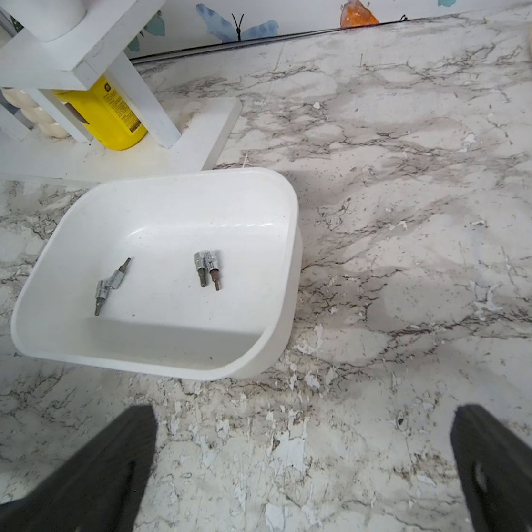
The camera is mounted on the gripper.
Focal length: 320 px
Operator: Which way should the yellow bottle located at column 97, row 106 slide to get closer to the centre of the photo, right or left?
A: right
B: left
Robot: A
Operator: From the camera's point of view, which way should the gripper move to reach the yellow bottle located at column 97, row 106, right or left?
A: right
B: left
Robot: B
